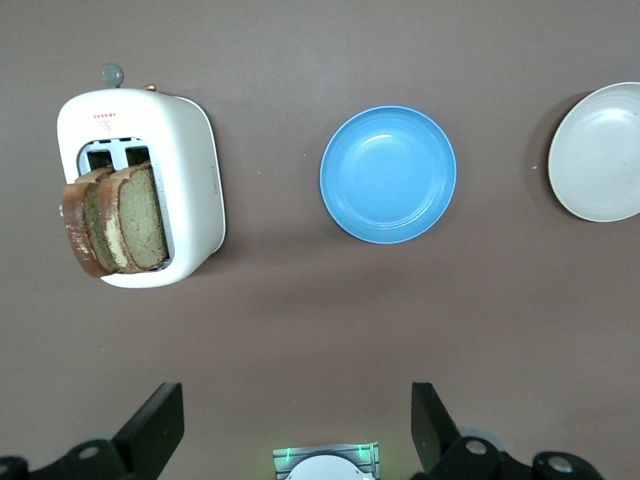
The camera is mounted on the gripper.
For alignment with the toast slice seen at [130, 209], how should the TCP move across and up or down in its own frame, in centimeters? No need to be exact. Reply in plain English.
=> To line the gripper up with the toast slice seen at [130, 209] in its own frame, it should move 18 cm left and 8 cm up.
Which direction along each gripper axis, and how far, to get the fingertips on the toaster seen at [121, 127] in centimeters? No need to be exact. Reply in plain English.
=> The gripper-frame move from the fingertips to the toaster seen at [121, 127] is 20 cm left, 16 cm up and 26 cm forward.
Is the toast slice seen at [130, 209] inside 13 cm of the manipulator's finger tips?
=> no
